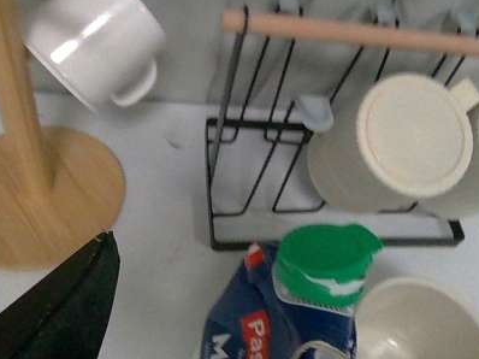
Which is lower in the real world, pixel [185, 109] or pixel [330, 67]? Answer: Pixel [185, 109].
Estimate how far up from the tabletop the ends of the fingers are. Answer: Around 25.9 cm.
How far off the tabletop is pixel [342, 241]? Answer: Around 20.5 cm.
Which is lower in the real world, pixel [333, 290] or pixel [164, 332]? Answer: Pixel [164, 332].
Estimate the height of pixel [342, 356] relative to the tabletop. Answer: Around 20.5 cm.
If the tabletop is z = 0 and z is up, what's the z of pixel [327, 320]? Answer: Around 20.5 cm.
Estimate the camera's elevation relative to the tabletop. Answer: Around 34.6 cm.
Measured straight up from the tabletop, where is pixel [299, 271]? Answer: Around 20.7 cm.
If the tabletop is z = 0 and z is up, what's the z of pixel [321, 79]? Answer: Around 6.9 cm.
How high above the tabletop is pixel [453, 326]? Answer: Around 7.1 cm.
